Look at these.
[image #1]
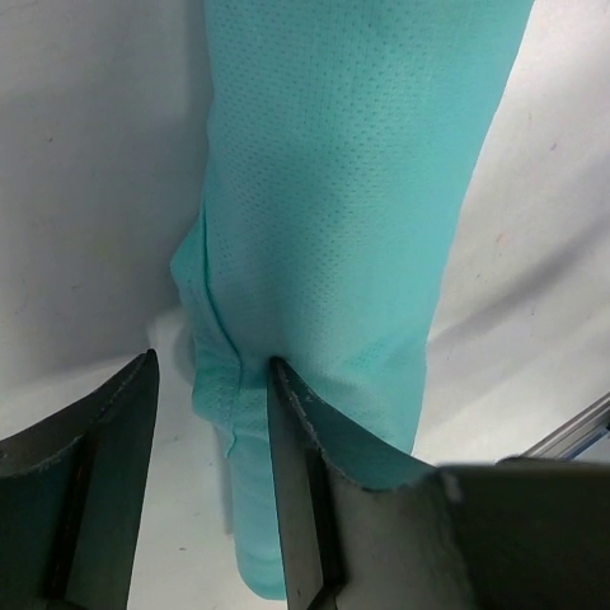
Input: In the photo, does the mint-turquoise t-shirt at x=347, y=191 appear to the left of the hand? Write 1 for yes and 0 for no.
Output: 0
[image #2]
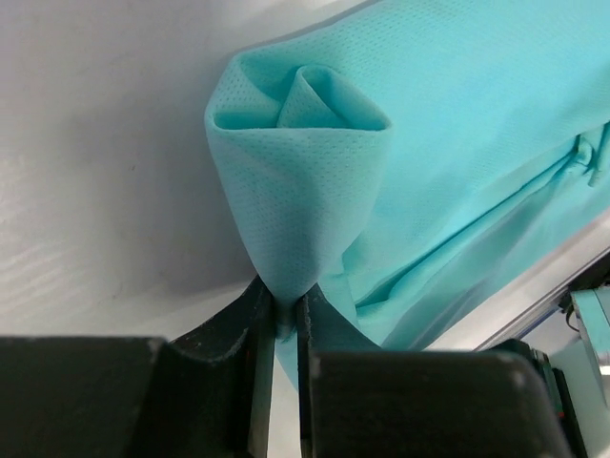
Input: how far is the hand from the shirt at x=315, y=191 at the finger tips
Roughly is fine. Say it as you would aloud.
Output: Six centimetres
